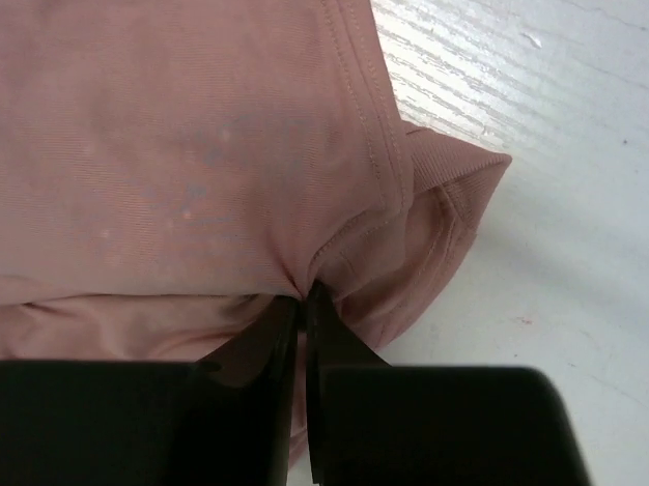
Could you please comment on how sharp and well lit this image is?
The image is slightly soft and grainy, with a bright glare on the surface at the upper right and the dark parts at the bottom lacking detail.

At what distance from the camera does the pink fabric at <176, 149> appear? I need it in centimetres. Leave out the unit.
12.7

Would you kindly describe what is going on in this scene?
A robot gripper with dark fingers is pinching a dusty pink piece of fabric with stitched seams. The fabric is bunched and folded where it is held, and it lies on a whitish surface with some small marks and a wood-grain-like texture.

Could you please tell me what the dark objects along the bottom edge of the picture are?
The gripper's fingers

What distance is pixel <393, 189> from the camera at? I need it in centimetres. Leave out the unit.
12.3

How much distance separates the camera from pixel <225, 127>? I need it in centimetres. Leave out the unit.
12.5

